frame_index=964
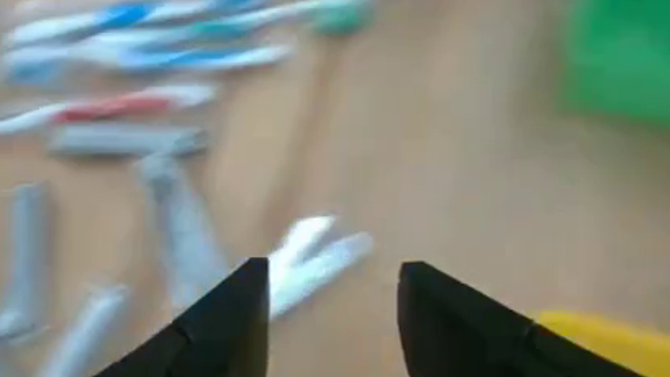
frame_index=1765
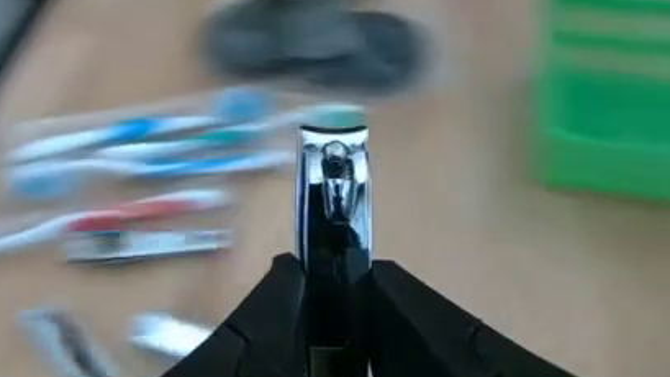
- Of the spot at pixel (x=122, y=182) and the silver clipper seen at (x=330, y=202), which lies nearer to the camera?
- the silver clipper seen at (x=330, y=202)
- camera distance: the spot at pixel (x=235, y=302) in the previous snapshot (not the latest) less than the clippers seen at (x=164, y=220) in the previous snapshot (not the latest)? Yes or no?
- yes
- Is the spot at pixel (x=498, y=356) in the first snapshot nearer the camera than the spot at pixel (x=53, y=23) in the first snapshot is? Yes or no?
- yes
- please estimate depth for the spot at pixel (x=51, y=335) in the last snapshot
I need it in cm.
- 24 cm
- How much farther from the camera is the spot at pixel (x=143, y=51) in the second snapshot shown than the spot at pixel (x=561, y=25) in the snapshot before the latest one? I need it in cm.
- 6 cm
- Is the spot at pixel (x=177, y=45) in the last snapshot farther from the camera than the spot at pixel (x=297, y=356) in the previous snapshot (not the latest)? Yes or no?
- yes
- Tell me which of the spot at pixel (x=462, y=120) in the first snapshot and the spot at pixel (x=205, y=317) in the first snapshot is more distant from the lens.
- the spot at pixel (x=462, y=120) in the first snapshot
